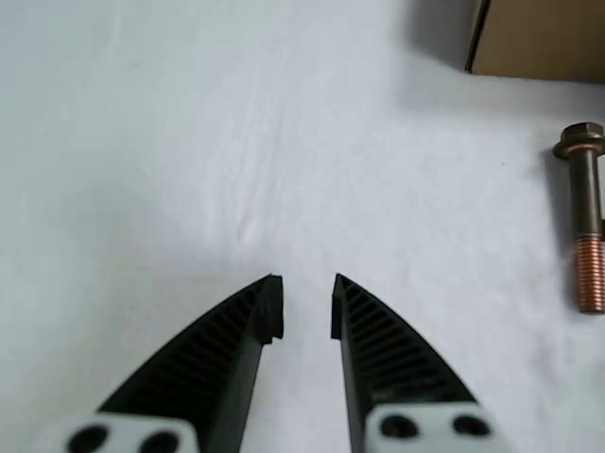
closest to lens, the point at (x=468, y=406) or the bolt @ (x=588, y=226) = point at (x=468, y=406)
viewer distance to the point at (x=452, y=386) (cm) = 8
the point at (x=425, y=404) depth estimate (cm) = 8
